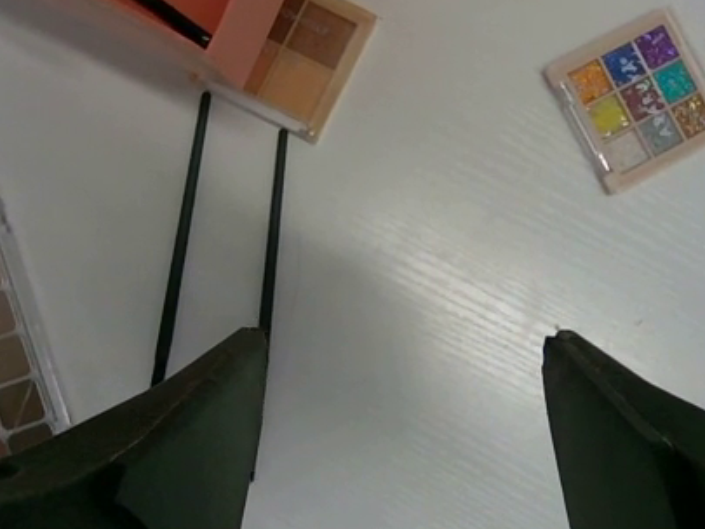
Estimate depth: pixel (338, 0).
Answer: approx. 32.4cm
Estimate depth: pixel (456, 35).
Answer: approx. 32.8cm
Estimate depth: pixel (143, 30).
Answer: approx. 21.4cm
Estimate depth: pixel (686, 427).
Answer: approx. 8.7cm
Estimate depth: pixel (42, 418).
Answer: approx. 32.3cm
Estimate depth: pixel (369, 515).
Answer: approx. 32.3cm
